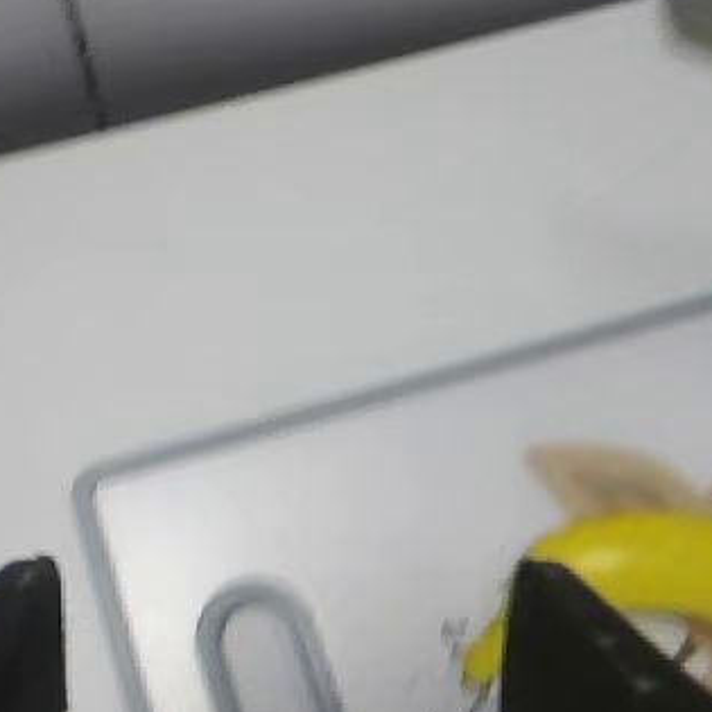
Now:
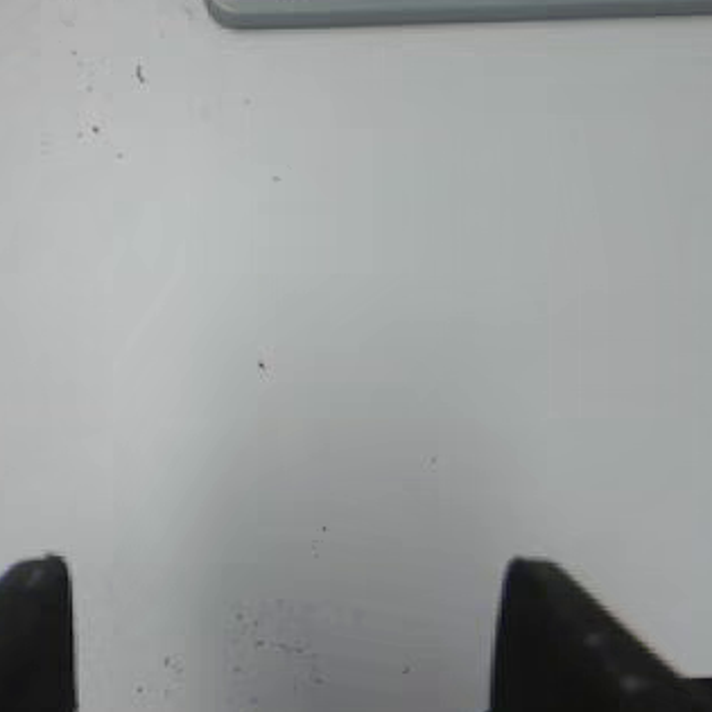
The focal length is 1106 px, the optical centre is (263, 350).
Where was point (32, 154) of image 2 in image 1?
out of view
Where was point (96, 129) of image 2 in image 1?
out of view
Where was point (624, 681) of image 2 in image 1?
on the gripper
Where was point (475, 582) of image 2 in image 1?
out of view
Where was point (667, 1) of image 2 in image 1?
out of view
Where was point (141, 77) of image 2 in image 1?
out of view
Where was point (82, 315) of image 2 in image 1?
out of view
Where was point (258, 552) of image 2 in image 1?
out of view
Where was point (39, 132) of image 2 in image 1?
out of view
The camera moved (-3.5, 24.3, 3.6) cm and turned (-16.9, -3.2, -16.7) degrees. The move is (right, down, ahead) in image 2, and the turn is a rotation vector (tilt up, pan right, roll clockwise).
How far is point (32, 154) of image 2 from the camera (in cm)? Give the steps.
Same point in image 1: out of view, so can't triangulate
Estimated depth ≈ 34.2 cm
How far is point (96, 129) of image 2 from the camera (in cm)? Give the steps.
Same point in image 1: out of view, so can't triangulate
Estimated depth ≈ 34.2 cm
